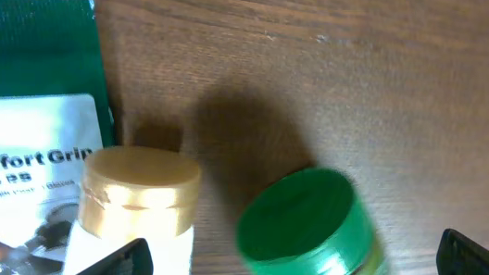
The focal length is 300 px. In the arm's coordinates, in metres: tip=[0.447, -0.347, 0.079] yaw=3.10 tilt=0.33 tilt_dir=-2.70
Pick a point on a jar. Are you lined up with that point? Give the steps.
Jar: at (310, 248)
Spot straight below the gripper: (243, 164)
Gap right in the picture ≈ 0.017 m
Gap up in the picture ≈ -0.015 m
Picture right, in the arm's axes = (cos(yaw), sin(yaw)) = (cos(3.10), sin(3.10)) = (-0.999, 0.042)
Picture up, in the arm's axes = (-sin(yaw), cos(yaw)) = (-0.042, -0.999)
Move = gap right * picture right + gap up * picture up = 0.017 * (-0.999, 0.042) + (-0.015) * (-0.042, -0.999) = (-0.016, 0.016) m
Goal = tip + move = (0.447, -0.347) + (-0.016, 0.016) = (0.431, -0.331) m
Length of the move = sqrt((-0.016)^2 + 0.016^2) = 0.023 m
Lined up (within 0.02 m)? 0.023 >= 0.02, so no
